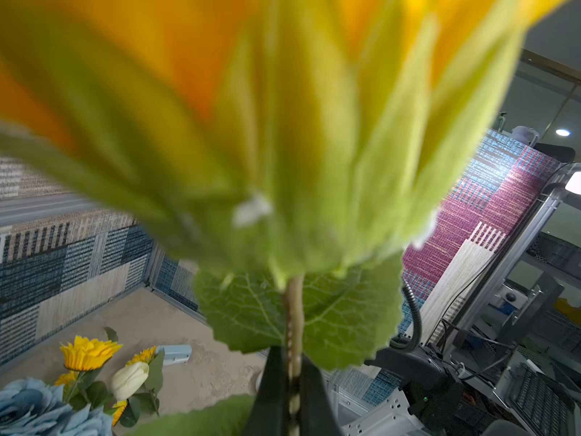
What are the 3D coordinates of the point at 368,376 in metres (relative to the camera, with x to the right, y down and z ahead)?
(0.281, 0.533, 0.874)

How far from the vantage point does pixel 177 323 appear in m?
0.863

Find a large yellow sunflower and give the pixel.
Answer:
[229,113]

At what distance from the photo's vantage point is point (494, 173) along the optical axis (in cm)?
64.8

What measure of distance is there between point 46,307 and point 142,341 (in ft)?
0.805

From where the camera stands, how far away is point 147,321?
822mm

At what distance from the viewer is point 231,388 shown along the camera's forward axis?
746mm

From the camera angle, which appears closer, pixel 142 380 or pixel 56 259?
pixel 142 380

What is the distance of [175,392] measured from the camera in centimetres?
67.7

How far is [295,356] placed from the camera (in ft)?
0.261

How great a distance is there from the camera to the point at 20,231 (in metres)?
0.517

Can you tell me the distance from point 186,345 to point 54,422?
0.545 metres

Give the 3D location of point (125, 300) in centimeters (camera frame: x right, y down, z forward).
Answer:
(-55.6, 25.9, 86.0)

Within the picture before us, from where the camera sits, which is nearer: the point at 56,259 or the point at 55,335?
the point at 56,259

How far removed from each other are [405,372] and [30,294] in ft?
2.740

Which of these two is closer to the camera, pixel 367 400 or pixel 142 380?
pixel 142 380

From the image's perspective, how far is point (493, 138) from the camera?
0.630 m

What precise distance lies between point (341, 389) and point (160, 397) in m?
0.601
